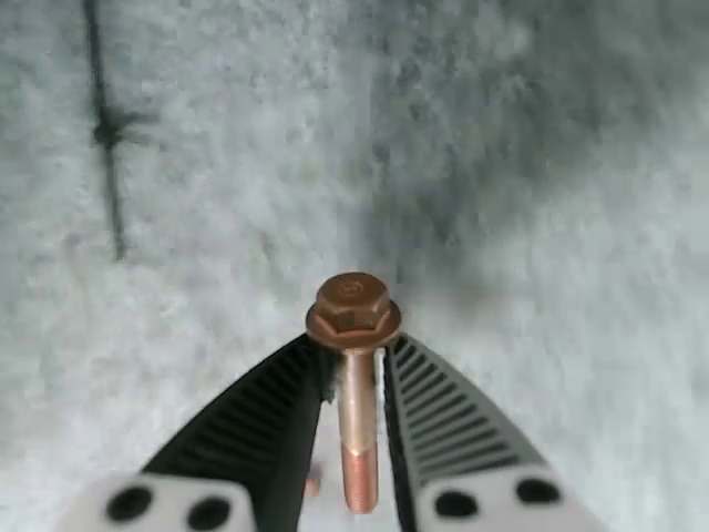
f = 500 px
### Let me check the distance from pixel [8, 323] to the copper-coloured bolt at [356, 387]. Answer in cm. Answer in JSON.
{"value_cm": 11}

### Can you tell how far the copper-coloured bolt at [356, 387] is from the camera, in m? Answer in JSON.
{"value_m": 0.12}

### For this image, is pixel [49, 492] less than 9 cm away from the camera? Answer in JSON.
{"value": false}

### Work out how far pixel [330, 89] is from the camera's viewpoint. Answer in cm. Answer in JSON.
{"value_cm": 12}

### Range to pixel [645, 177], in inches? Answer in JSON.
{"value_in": 5}

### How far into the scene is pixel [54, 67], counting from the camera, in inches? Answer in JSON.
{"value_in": 5}

